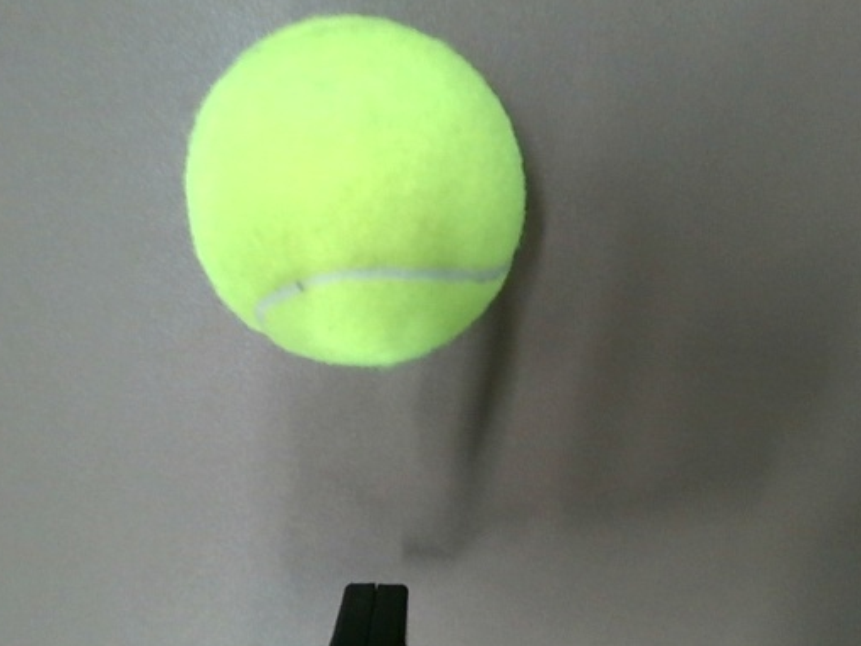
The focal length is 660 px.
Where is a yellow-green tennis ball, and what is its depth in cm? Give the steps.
Position in the image: (355, 190)
Opposite edges: (355, 16), (355, 365)
Size in pixels = 365 - 16 = 349 px
True size ~ 6.8 cm
Depth = focal length * true size / size in pixels = 660 * 6.8 / 349 = 12.9 cm
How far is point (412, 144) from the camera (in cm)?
11.9
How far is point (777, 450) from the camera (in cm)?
16.5
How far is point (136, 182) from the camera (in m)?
0.150
